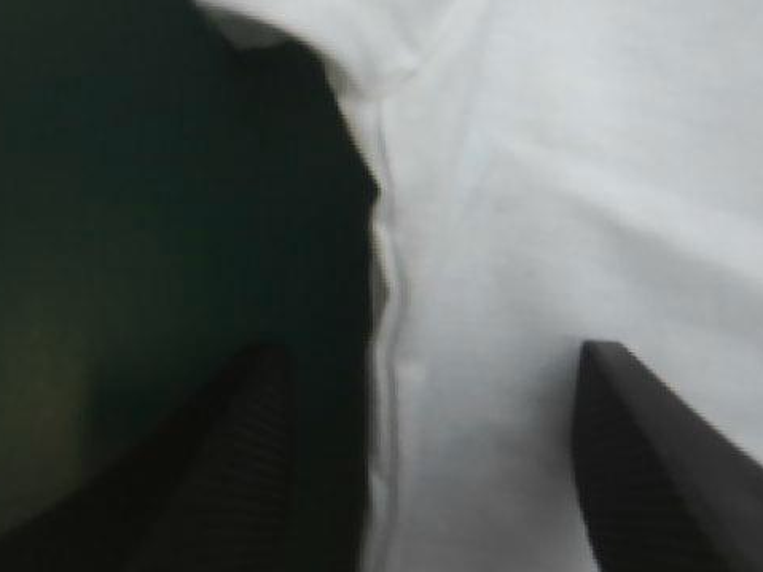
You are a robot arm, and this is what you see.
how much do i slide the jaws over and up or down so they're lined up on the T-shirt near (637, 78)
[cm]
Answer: 3.4 cm to the right / 4.2 cm up
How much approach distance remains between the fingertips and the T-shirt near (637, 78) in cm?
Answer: 3.1 cm
